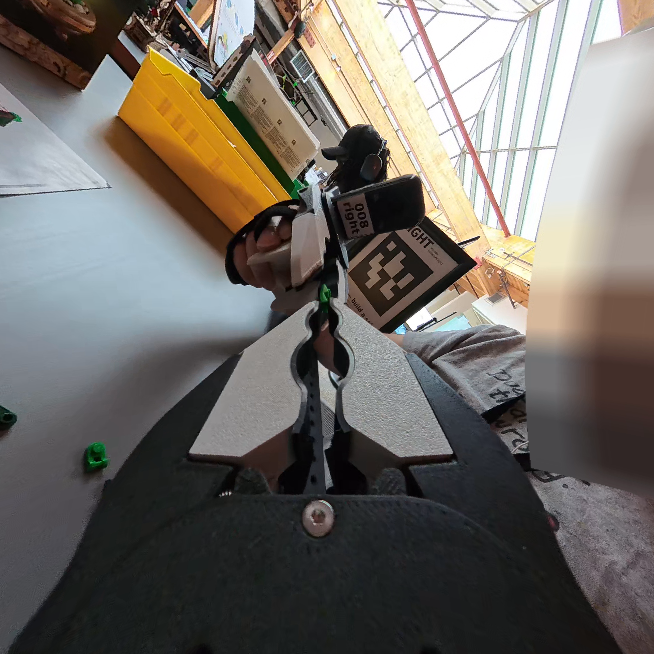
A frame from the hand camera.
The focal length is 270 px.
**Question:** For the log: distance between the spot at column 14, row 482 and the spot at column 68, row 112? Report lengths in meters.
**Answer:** ~0.399 m

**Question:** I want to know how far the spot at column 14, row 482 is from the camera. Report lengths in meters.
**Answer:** The camera is 0.120 m from the spot at column 14, row 482.

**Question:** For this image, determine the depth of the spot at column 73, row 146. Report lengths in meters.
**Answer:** It's 0.284 m away.

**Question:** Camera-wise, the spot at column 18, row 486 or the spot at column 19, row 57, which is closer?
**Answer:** Going with the spot at column 18, row 486.

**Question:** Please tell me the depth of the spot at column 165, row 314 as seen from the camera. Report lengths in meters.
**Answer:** 0.251 m from the camera.

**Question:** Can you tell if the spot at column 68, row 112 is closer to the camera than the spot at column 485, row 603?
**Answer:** Nope

